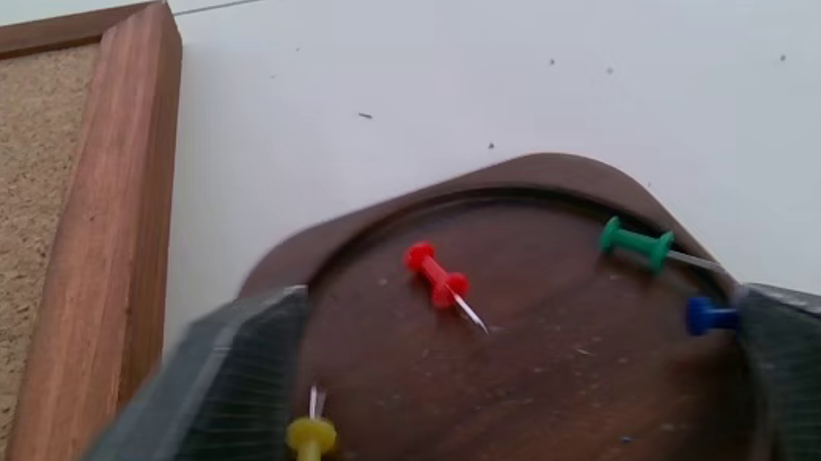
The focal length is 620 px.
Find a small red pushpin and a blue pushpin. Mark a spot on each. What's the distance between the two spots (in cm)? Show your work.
Small red pushpin: pixel (450, 287), depth ~ 12.5 cm
Blue pushpin: pixel (705, 318), depth ~ 11.1 cm
Offset in the image plane ~ 4.6 cm
Depth offset = 12.5 - 11.1 = 1.4 cm
Distance = sqrt(offset in the image plane**2 + depth offset**2) = sqrt(4.6**2 + 1.4**2) = 4.8 cm
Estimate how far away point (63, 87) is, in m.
0.177
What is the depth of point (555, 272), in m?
0.129
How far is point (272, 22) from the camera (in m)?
0.209
